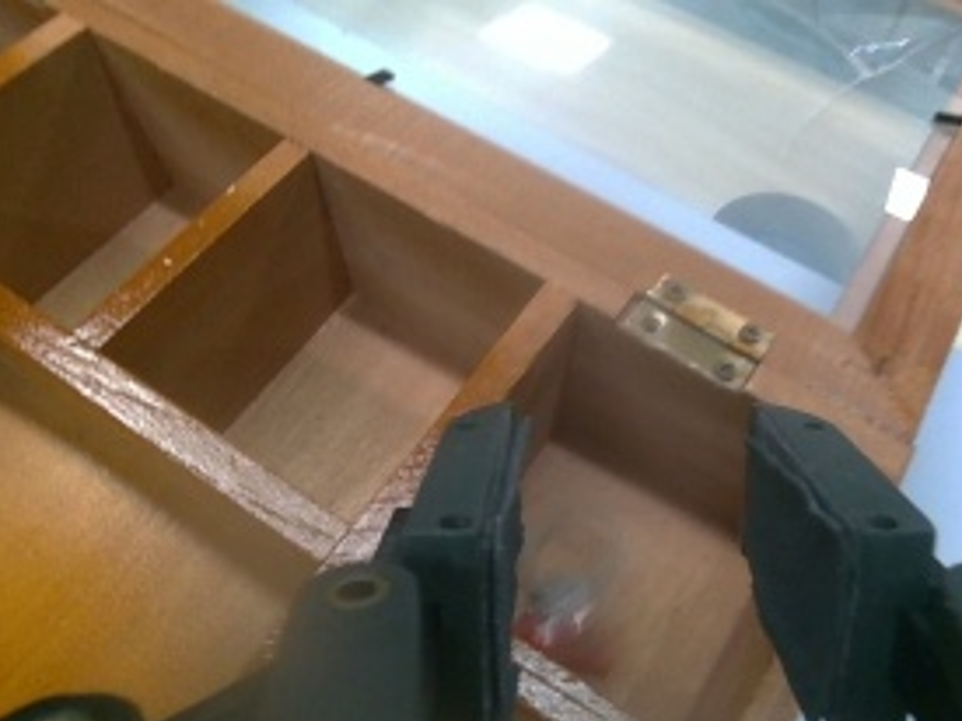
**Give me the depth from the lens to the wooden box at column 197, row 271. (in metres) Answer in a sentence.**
The wooden box at column 197, row 271 appears at a camera distance of 0.141 metres.

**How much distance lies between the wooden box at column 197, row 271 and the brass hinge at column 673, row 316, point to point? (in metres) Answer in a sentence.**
distance from the wooden box at column 197, row 271 to the brass hinge at column 673, row 316 is roughly 0.089 metres

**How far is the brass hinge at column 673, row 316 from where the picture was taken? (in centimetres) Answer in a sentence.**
The distance from the camera to the brass hinge at column 673, row 316 is 14.1 centimetres.

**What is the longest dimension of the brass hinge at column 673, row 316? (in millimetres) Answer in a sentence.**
Tip to tip, the brass hinge at column 673, row 316 measures about 25 millimetres.

